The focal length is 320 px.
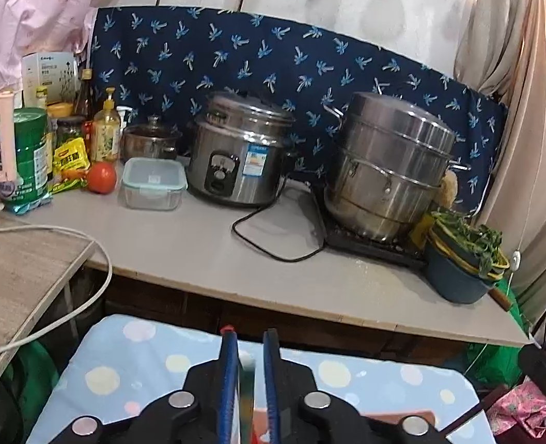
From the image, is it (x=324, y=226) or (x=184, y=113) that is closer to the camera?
(x=324, y=226)

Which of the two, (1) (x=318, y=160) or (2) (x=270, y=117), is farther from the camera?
(1) (x=318, y=160)

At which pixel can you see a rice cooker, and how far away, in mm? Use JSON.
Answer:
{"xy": [239, 158], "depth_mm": 713}

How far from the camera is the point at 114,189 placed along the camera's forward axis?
0.716 m

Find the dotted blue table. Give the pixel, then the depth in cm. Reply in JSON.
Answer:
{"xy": [146, 375], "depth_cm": 35.7}

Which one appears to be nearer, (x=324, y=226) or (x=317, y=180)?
(x=324, y=226)

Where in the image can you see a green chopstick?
[247, 416]

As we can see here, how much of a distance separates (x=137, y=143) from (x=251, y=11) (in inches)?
22.98

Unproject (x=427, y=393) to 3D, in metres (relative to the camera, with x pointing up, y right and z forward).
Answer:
(-0.278, 0.268, 0.433)

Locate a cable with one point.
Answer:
(52, 325)

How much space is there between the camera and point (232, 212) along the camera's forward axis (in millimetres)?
767

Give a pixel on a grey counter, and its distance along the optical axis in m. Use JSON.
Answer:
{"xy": [198, 256], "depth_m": 0.566}

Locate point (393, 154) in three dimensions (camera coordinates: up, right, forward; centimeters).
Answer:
(14.7, 25.7, 63.7)

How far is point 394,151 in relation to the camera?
2.080ft

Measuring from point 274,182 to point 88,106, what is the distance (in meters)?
0.589

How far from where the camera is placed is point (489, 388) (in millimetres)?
757

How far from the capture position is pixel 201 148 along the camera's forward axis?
73.0 cm

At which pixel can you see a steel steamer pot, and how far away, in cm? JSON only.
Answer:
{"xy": [389, 179], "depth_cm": 64.4}

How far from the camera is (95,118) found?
2.481 ft

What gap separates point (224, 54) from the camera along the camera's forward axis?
2.853ft

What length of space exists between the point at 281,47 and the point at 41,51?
0.721 meters

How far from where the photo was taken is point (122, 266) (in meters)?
0.482

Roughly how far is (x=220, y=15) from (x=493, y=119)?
973 mm
